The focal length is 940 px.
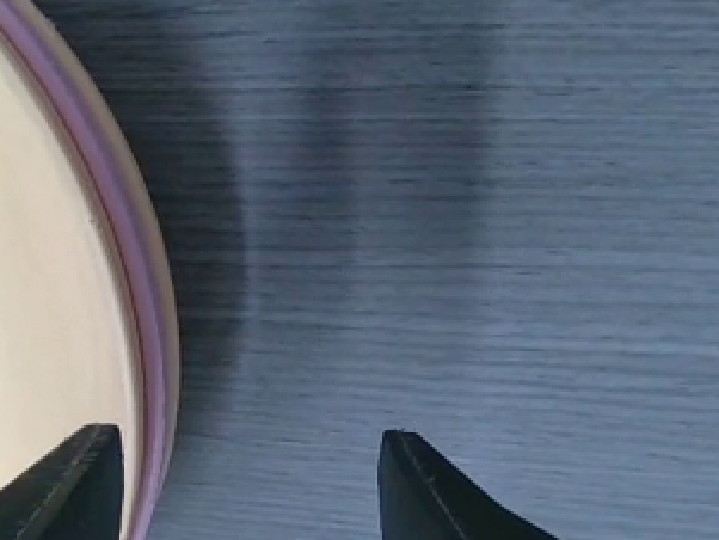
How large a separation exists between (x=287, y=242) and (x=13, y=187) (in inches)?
2.32

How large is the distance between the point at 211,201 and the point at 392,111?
0.044 m

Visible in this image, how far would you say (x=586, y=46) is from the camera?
7.17 inches

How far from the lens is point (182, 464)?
0.225 m

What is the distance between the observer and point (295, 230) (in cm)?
20.2

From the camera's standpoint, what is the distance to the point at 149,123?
201mm

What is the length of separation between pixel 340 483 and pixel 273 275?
2.06 inches

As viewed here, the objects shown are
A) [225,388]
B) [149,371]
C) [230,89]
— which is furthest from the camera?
[225,388]

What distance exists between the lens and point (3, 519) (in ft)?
0.311

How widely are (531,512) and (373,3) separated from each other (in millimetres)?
115

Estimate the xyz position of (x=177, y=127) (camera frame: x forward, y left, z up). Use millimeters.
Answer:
(201, 39, 30)

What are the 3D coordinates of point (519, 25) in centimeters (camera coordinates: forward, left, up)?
(18.3, -3.0, 4.6)

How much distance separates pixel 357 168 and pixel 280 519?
0.088 meters

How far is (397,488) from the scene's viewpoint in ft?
0.419

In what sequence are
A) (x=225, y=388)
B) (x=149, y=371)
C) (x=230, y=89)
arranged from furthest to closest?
(x=225, y=388), (x=230, y=89), (x=149, y=371)

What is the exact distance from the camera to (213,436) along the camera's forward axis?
22.1 cm

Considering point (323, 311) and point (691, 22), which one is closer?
point (691, 22)

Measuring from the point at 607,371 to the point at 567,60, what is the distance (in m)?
0.064

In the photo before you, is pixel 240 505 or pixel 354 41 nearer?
pixel 354 41

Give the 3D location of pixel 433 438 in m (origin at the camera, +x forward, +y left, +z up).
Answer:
(0.211, -0.016, -0.038)

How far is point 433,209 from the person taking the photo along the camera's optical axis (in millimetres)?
196

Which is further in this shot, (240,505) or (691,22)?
(240,505)

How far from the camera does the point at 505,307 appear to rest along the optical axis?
199 mm
